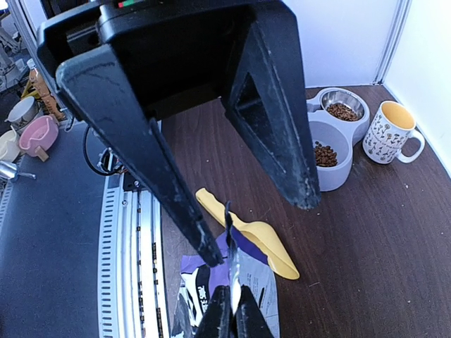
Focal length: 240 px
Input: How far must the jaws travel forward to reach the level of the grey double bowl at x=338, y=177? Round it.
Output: The fingertips would come level with the grey double bowl at x=338, y=177 after a forward move of 32 cm.
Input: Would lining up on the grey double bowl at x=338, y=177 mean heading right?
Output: Yes
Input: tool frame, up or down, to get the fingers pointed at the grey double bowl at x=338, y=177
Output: In the gripper's frame, pointing straight at the grey double bowl at x=338, y=177 requires the gripper to move down.
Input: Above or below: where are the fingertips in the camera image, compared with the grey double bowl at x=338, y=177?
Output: The fingertips appear below the grey double bowl at x=338, y=177 in the camera image.
